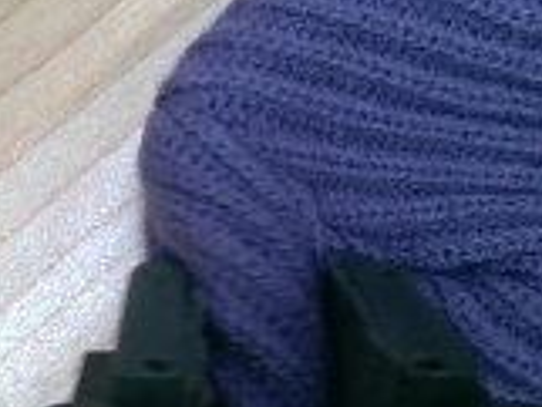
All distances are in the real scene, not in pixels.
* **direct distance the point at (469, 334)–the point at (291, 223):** 0.03 m.
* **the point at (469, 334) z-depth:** 0.10 m.
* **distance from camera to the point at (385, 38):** 0.10 m.
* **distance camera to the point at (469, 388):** 0.07 m.
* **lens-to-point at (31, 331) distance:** 0.11 m.
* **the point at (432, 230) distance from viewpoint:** 0.10 m.
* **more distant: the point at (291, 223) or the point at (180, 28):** The point at (180, 28).
